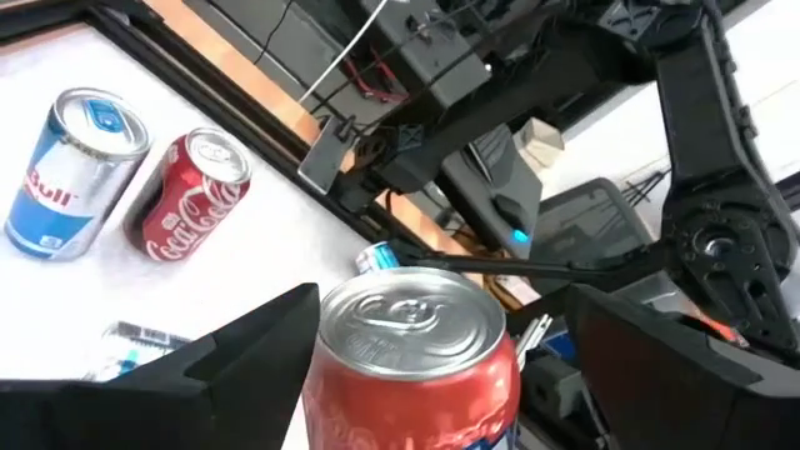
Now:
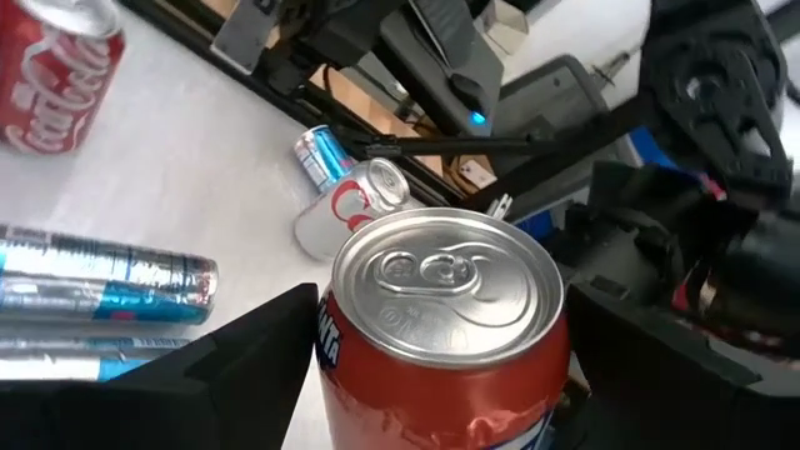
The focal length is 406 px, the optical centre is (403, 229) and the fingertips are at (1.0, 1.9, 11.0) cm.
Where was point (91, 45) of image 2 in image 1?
[230, 188]
